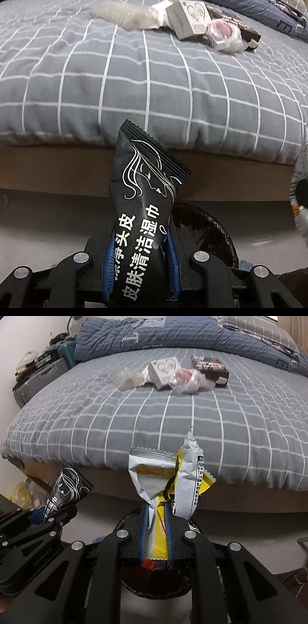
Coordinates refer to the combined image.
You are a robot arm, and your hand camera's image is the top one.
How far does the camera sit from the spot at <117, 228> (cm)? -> About 9.1 cm from the camera.
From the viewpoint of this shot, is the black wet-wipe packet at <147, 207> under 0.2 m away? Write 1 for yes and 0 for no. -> 1
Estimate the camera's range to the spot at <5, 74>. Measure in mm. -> 190 mm or so.
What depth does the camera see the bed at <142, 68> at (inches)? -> It's about 8.5 in away.
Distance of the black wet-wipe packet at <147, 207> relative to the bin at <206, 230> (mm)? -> About 375 mm, straight-line.
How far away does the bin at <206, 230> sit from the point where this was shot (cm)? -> Roughly 42.0 cm.
